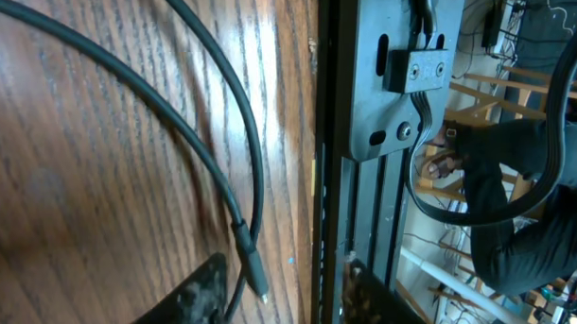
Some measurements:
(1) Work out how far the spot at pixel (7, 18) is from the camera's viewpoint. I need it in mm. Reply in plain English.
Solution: It's about 79 mm away.
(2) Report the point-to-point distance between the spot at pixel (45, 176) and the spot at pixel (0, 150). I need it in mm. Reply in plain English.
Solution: Looks like 13 mm.
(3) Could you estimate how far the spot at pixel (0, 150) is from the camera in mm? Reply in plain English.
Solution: Maybe 87 mm.
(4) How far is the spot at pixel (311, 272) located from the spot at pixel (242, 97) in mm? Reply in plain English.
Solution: Somewhere around 122 mm.
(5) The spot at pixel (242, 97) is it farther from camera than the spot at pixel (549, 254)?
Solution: Nope
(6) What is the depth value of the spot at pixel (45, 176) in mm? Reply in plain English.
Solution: 95 mm, roughly.
